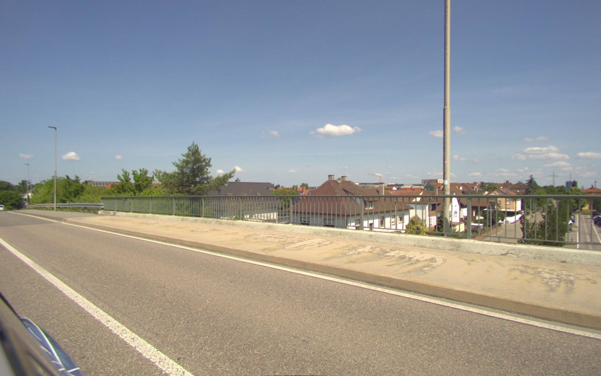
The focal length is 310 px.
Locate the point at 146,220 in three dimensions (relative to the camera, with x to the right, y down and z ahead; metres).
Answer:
(-7.45, 1.64, 15.59)

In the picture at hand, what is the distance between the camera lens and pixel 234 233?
31.4 ft

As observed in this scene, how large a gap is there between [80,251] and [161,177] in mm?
14498

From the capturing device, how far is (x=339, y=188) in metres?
39.5

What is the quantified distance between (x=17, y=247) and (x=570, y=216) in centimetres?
1341

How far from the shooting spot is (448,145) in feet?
22.8

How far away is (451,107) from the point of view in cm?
697

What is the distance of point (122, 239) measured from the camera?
398 inches

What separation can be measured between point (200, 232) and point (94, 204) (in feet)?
62.1

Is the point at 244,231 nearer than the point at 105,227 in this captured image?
Yes

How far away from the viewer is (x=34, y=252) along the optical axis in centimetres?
807

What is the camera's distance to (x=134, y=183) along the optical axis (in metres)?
31.6

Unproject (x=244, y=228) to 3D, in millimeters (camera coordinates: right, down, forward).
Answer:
(-1757, 1400, 10753)

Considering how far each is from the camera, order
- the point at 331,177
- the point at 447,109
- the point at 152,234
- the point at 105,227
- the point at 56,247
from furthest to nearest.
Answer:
the point at 331,177, the point at 105,227, the point at 152,234, the point at 56,247, the point at 447,109

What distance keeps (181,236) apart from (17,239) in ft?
20.1

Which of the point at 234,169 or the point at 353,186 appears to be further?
the point at 353,186

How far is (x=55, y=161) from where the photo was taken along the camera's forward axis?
1209 inches

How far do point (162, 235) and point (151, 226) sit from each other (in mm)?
3057

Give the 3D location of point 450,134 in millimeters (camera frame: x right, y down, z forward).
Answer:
(3427, -1123, 6910)

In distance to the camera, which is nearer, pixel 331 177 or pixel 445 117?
pixel 445 117

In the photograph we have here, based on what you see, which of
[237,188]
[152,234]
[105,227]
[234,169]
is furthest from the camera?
[237,188]

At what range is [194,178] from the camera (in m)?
21.0

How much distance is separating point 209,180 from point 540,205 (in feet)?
63.7
